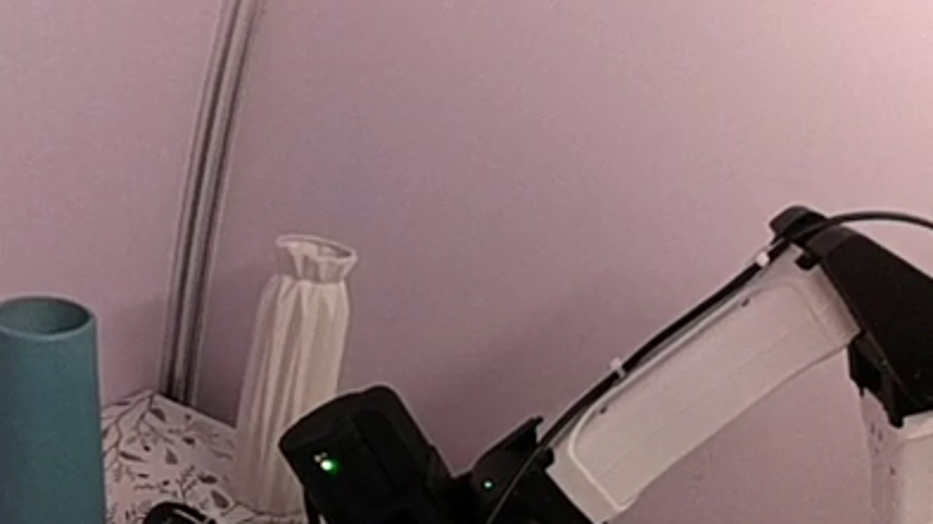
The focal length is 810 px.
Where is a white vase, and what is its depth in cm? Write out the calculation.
Pixel: (302, 309)
Edge pixels: (248, 367), (336, 384)
Size in the image = sqrt((336 - 248)**2 + (384 - 367)**2) = 90 px
Physical size ~ 7.7 cm
Depth = focal length * physical size / size in the image = 810 * 7.7 / 90 = 69.3 cm
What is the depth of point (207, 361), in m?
0.88
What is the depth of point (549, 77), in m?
0.70
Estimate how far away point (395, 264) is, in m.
0.79
